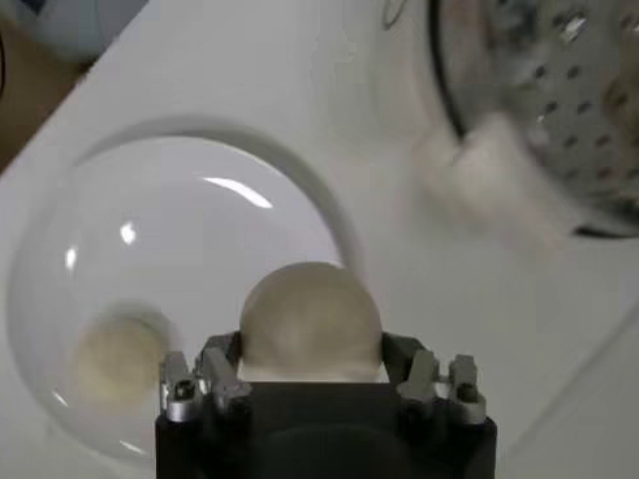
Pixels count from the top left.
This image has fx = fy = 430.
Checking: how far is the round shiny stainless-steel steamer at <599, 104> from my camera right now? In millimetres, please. 310 mm.
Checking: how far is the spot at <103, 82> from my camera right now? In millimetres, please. 378 mm.
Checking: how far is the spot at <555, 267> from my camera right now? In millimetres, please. 482 mm.
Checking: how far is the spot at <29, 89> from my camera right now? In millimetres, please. 967 mm.
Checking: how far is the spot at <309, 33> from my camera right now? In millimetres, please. 405 mm.
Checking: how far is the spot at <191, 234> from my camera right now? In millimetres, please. 404 mm.
